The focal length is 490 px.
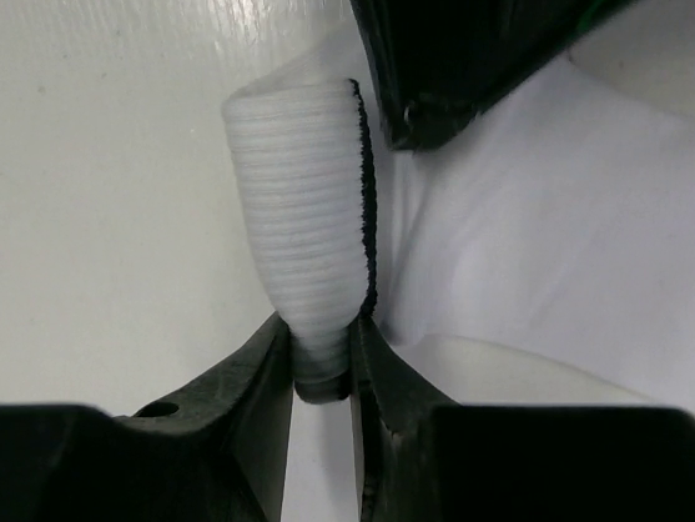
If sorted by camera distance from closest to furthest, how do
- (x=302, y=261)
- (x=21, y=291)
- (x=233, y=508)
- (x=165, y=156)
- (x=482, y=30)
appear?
(x=233, y=508), (x=482, y=30), (x=302, y=261), (x=165, y=156), (x=21, y=291)

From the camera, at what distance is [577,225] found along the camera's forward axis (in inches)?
5.70

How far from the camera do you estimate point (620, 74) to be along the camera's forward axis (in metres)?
0.131

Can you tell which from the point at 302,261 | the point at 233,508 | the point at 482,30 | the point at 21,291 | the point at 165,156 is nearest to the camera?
the point at 233,508

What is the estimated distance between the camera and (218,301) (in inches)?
6.46

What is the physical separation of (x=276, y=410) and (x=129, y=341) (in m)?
0.104

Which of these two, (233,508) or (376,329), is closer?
(233,508)

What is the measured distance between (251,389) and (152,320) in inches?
3.84

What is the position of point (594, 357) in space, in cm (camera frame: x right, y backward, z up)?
(7.9, -15.7, -3.1)

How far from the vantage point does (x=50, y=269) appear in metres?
0.167

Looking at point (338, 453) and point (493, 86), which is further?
point (338, 453)

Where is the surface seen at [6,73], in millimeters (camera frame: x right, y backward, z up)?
(-104, -146, 57)

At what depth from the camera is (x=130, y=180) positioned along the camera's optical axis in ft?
0.503

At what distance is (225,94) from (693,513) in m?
0.141

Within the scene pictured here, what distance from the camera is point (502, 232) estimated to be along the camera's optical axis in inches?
5.81

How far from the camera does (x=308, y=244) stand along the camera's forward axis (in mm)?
119

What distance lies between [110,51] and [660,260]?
6.83 inches

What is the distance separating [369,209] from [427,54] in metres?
0.045

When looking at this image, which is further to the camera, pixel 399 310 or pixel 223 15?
pixel 399 310

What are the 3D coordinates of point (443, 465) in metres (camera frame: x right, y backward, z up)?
(0.006, -0.032, -0.013)

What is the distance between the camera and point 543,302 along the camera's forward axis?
0.503 feet

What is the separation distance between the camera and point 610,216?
143 millimetres

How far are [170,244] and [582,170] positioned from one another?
0.128 m
